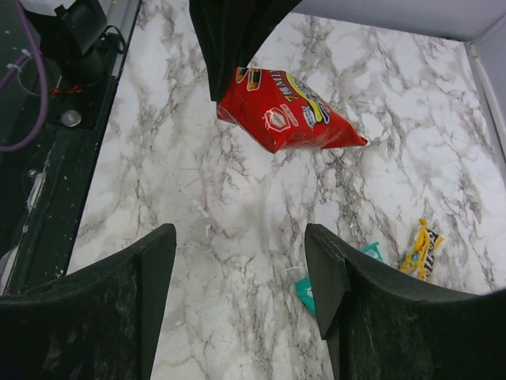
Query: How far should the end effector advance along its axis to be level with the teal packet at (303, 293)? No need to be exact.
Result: 82 mm
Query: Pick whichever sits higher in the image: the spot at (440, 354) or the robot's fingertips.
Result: The robot's fingertips
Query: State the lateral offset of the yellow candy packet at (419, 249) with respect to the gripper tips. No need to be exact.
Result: Right 250 mm
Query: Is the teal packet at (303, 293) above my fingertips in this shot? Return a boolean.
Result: False
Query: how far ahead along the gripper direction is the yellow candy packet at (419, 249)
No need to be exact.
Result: 138 mm
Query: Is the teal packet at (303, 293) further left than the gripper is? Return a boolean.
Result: False
